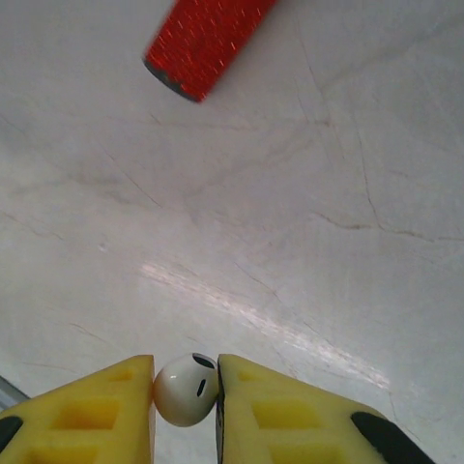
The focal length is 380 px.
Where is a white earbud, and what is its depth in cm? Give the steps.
Location: (187, 382)
Opposite edges: (186, 355), (186, 425)
Size in the image = 425 - 355 = 70 px
Physical size ≈ 1.5 cm
Depth = focal length · physical size / size in the image = 380 · 1.5 / 70 = 8.1 cm
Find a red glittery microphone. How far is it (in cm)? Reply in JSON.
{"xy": [201, 36], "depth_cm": 17.4}
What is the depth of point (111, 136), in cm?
24.6
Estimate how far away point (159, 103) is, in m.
0.227
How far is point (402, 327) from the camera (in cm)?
18.9
